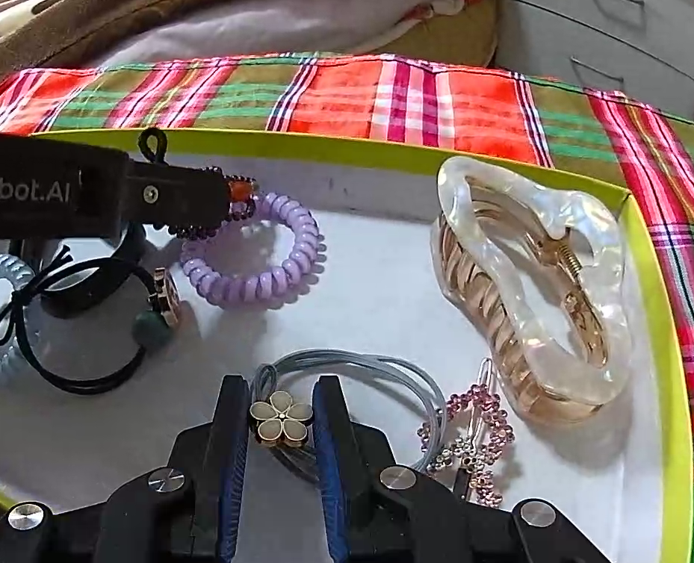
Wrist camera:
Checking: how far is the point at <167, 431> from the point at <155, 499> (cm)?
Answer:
6.4 cm.
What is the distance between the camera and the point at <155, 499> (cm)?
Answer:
6.7 cm.
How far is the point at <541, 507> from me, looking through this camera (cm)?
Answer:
6.9 cm.
